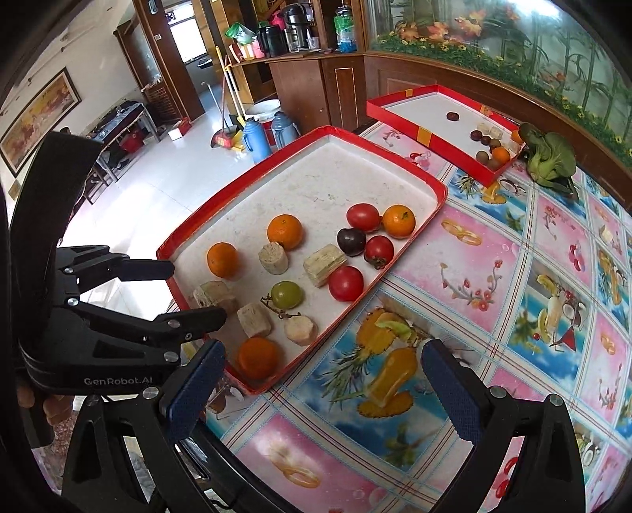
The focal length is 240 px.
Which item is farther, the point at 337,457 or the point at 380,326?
the point at 380,326

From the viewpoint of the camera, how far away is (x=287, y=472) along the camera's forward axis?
0.499ft

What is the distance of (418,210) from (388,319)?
13.8 centimetres

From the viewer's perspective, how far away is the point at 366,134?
347mm

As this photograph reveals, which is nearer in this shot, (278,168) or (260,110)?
(278,168)

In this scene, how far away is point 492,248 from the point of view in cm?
23.1

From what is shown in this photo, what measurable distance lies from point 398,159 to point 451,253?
0.135 metres

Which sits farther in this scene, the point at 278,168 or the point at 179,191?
the point at 179,191

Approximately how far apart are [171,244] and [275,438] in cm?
23.6

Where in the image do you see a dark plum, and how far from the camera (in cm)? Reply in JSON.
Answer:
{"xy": [350, 241], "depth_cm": 22.9}

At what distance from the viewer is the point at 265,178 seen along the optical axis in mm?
299

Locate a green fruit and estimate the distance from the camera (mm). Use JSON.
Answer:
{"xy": [287, 295], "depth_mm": 209}

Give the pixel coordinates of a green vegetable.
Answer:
(549,158)

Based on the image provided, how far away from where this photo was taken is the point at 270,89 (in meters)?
1.622

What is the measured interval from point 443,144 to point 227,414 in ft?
1.419

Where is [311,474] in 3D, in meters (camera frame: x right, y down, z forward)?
(-0.010, 0.169, 0.150)

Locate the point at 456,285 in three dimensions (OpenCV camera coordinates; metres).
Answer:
(0.135, 0.014, 0.219)

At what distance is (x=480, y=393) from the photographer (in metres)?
0.063

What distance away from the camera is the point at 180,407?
6.2cm

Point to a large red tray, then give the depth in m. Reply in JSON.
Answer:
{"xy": [415, 176], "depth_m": 0.270}

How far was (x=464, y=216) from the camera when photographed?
0.845 feet
